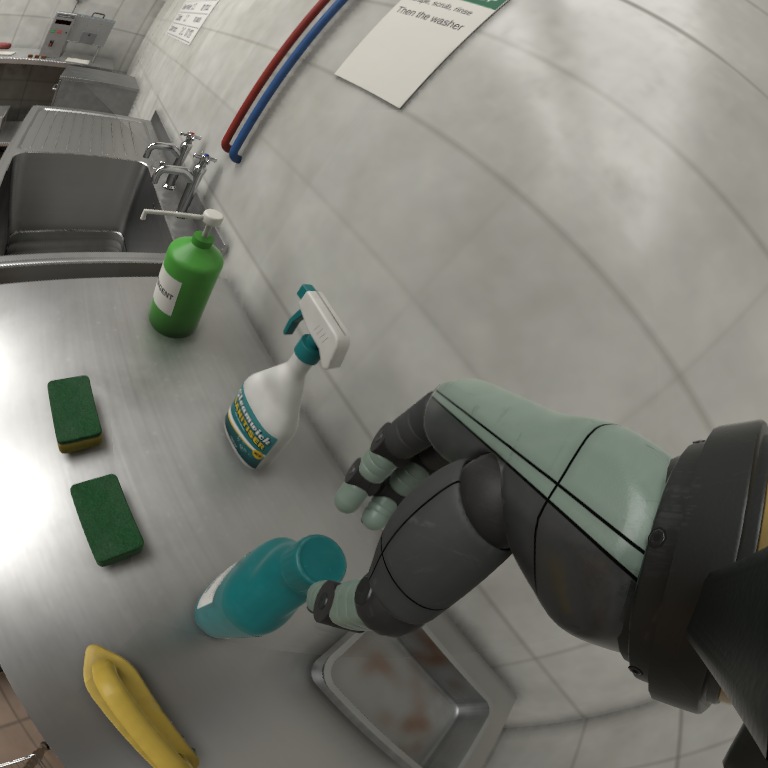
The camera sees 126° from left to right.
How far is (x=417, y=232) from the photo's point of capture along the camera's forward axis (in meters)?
0.453

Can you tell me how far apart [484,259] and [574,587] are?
0.414 meters

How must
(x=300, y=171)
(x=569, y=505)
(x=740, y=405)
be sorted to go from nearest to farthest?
(x=569, y=505), (x=740, y=405), (x=300, y=171)

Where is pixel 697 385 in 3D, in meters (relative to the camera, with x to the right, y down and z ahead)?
(0.353, 0.002, 0.280)

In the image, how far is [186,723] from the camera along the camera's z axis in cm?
20.0

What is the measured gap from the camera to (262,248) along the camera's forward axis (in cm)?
64.3

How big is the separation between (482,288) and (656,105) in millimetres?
355

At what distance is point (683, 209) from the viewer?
0.835 ft

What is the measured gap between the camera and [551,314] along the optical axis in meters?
0.373

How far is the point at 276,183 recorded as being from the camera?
23.56 inches

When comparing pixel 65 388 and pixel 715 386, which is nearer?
pixel 715 386

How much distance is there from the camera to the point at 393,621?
0.315ft

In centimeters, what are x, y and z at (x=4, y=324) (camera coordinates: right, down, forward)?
(-58.2, -9.1, 29.9)

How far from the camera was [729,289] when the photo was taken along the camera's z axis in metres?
0.240

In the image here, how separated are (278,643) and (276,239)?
0.670 meters

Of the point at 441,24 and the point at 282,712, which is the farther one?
the point at 441,24

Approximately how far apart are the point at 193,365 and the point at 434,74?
0.615 metres

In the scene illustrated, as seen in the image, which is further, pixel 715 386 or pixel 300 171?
pixel 300 171

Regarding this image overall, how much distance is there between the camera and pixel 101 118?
0.800 meters

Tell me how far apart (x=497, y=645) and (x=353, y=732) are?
0.299 metres

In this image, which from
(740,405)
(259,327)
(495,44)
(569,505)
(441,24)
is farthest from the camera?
(259,327)

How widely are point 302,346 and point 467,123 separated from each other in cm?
37.9

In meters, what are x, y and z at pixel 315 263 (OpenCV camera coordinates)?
(-0.118, -0.207, 0.566)
